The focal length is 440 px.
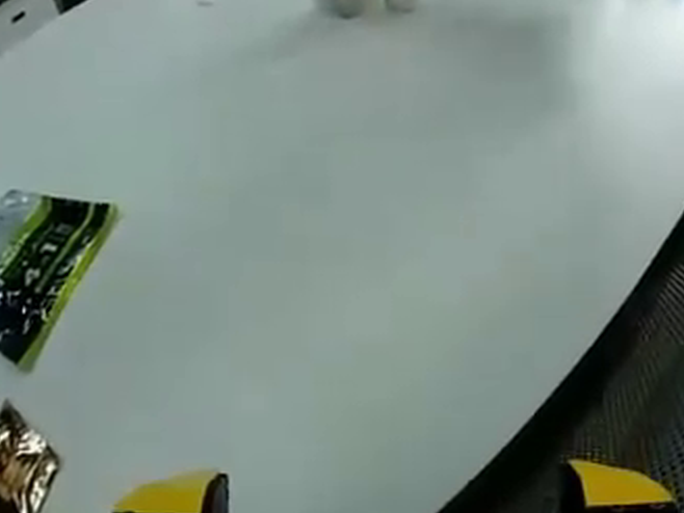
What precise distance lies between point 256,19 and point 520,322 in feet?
1.372

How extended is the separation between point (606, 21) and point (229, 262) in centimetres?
45.5

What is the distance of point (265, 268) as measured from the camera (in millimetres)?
210

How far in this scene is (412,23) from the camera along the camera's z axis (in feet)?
1.210

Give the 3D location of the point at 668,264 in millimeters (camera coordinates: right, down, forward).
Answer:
(171, 3, 185)

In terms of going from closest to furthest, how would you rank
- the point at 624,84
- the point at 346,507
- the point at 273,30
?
the point at 346,507
the point at 624,84
the point at 273,30

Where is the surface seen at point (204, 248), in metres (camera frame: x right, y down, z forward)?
(-0.073, -0.005, 0.224)

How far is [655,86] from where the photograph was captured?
281 mm

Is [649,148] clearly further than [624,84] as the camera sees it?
No

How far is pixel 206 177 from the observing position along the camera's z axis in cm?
26.1

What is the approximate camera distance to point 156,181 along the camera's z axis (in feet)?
0.876

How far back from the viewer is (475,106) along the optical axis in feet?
0.893

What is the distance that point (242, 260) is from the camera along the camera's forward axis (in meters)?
0.215

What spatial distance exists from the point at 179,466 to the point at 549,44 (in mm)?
411

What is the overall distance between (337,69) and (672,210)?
10.20 inches

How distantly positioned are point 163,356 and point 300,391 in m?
0.069

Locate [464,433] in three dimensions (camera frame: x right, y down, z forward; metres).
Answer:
(0.045, 0.066, 0.150)

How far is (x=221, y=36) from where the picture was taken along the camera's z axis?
1.347ft

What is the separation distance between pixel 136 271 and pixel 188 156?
9.3 centimetres

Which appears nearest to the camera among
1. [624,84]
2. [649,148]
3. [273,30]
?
[649,148]

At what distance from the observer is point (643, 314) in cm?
17.2

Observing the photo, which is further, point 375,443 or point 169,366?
point 169,366

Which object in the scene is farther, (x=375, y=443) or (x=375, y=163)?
(x=375, y=163)
